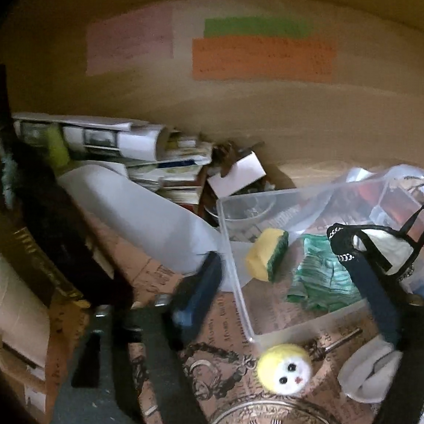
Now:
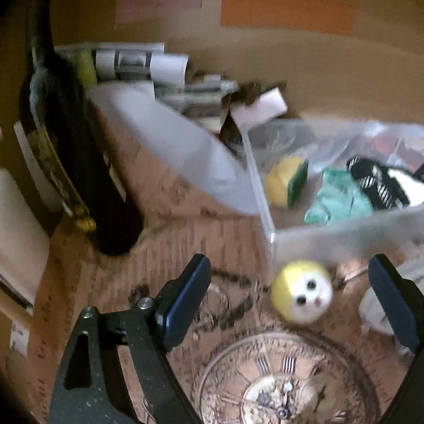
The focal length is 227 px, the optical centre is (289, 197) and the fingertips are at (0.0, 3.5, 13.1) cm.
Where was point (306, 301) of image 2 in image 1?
[287, 380]
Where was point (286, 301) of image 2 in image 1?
[270, 379]
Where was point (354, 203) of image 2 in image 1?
[334, 275]
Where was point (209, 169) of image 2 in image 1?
[190, 245]
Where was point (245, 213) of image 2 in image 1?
[228, 291]
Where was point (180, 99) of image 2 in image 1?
[154, 176]
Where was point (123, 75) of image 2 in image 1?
[94, 150]
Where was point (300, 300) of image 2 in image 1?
[282, 380]
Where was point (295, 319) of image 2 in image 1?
[279, 392]
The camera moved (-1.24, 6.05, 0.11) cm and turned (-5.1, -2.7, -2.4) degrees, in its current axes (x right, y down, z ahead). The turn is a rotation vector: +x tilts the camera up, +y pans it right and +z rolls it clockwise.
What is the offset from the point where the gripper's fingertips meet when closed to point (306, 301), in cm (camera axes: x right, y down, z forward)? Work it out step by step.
Same point in image 1: (287, 380)
Lens distortion: too large to triangulate
Estimated depth ~ 14.8 cm
Right of the camera ~ 1.2 cm
Down from the camera ~ 7.4 cm
Offset = (right, down, depth) - fingertips = (1.2, 7.4, 14.8) - (0.0, 3.5, 13.1) = (1.2, 3.9, 1.7) cm
Between the fingers? no
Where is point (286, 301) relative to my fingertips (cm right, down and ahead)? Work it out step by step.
Same point in image 1: (270, 379)
Lens distortion: too large to triangulate
Estimated depth ~ 14.9 cm
Right of the camera ~ -0.3 cm
Down from the camera ~ 7.4 cm
Offset = (right, down, depth) - fingertips = (-0.3, 7.4, 14.9) - (0.0, 3.5, 13.1) = (-0.3, 3.9, 1.8) cm
Between the fingers? no
